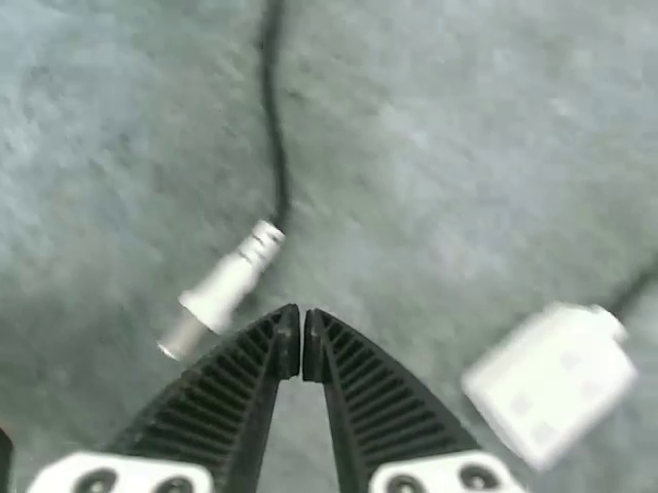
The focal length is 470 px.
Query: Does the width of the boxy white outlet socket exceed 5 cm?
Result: Yep.
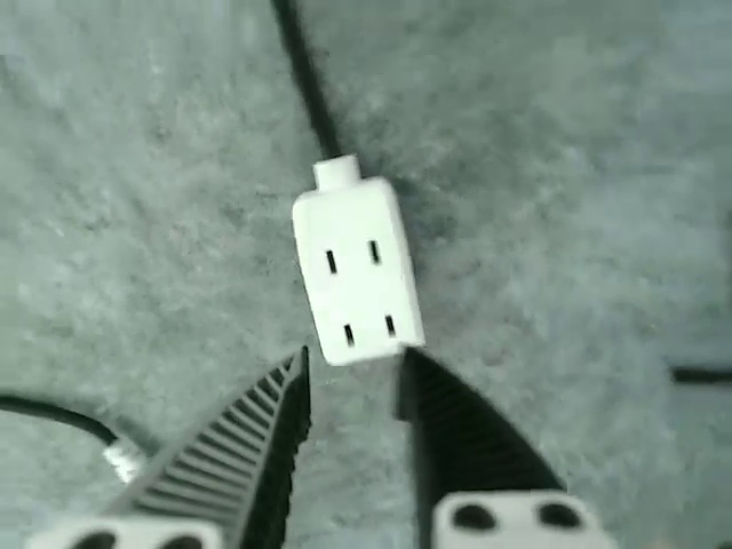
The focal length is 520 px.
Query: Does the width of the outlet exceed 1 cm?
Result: Yep.
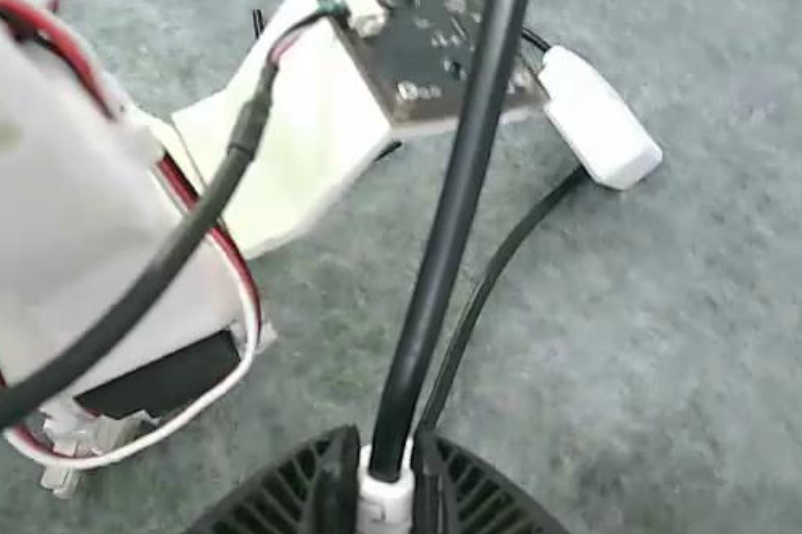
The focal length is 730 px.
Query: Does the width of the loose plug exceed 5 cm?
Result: Nope.
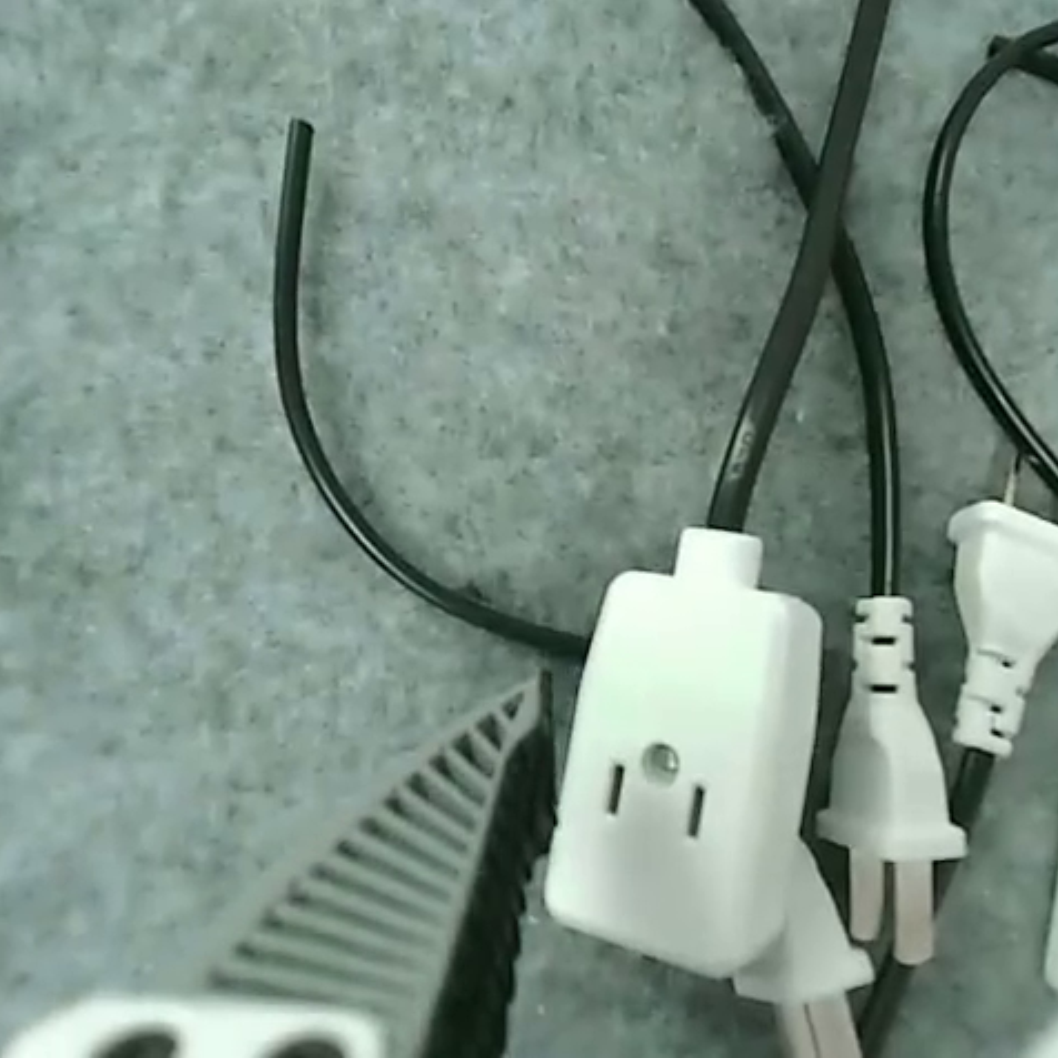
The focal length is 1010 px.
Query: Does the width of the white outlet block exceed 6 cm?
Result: Nope.
